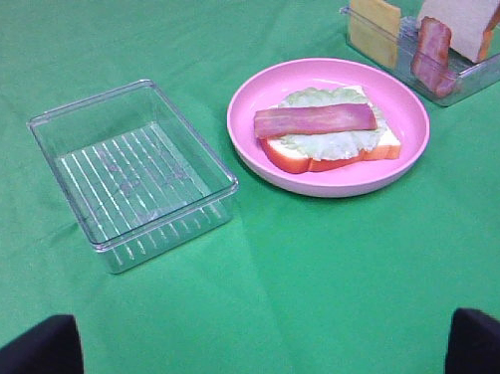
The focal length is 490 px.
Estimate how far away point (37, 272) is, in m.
0.427
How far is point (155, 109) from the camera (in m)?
0.539
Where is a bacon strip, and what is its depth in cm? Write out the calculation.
Position in the image: (350, 116)
Edge pixels: (254, 124), (373, 114)
Size in the image = √((373 − 254)² + (124 − 114)²) = 119 px
True size ≈ 12.5 cm
Distance = focal length × true size / size in the image = 490 × 12.5 / 119 = 51.5 cm
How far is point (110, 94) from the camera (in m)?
0.514
